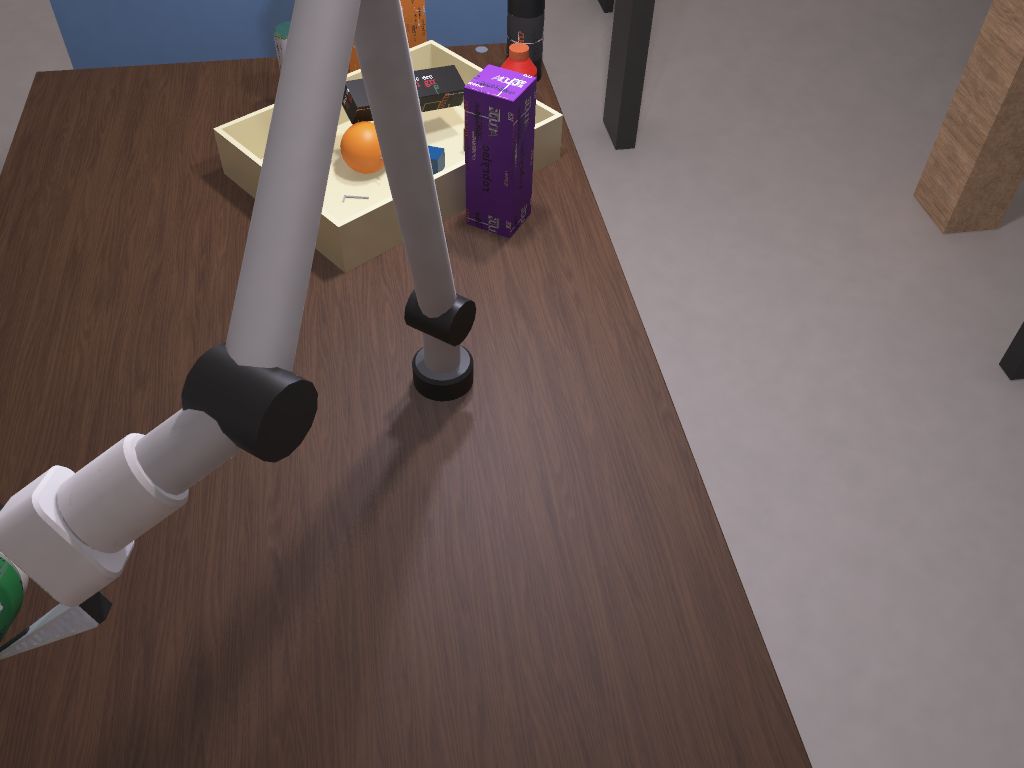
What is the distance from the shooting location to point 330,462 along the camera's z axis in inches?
39.66

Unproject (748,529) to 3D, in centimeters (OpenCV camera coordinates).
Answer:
(49.4, 30.4, 193.8)

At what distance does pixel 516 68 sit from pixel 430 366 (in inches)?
23.06

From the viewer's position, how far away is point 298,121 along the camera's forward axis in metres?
0.575

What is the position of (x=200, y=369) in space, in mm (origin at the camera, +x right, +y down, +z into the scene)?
(-182, -8, 542)

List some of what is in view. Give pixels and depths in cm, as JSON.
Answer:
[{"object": "box", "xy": [499, 149], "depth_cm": 118.1}]

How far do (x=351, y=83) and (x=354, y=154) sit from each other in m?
0.100

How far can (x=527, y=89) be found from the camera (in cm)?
114.8

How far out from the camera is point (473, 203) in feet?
4.148

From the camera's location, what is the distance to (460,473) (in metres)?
1.001

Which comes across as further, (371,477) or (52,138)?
(52,138)

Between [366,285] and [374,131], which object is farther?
[374,131]

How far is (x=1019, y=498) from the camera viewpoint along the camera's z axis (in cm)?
200.8

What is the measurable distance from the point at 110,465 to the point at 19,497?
0.065 metres

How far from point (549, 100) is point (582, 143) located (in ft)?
4.667

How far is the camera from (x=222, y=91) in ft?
4.994

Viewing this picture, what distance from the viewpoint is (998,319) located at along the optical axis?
239.5 cm

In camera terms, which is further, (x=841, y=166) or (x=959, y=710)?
(x=841, y=166)
